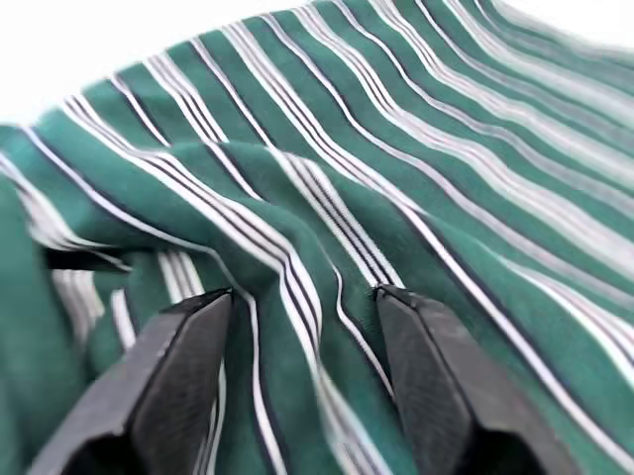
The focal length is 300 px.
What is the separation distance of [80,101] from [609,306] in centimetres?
20.9

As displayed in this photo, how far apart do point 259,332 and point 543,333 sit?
0.280 feet

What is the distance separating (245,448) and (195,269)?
0.181ft

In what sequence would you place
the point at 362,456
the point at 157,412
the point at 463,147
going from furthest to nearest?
1. the point at 463,147
2. the point at 362,456
3. the point at 157,412

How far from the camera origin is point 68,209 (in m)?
0.097

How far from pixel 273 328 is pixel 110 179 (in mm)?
71

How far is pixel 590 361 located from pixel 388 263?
63 millimetres

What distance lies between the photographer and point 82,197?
0.097 meters

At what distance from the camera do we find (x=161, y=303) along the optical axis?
94 mm

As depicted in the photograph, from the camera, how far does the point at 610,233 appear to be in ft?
0.371

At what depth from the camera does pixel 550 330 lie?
0.293 feet

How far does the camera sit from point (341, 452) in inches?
3.20

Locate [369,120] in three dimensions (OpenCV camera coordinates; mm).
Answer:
(27, -66, 144)

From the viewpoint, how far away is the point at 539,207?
0.120m

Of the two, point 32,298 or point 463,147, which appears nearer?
point 32,298

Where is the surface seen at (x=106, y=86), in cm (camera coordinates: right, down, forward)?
(-8.8, -7.3, 12.7)

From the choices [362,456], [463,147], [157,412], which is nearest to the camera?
[157,412]

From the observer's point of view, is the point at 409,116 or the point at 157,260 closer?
the point at 157,260

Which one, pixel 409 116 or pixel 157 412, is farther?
pixel 409 116

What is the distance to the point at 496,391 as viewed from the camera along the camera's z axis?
0.056m

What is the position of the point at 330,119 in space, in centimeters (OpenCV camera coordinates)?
(0.7, -6.5, 14.1)

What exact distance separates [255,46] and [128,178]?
102 millimetres

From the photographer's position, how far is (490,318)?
0.302ft
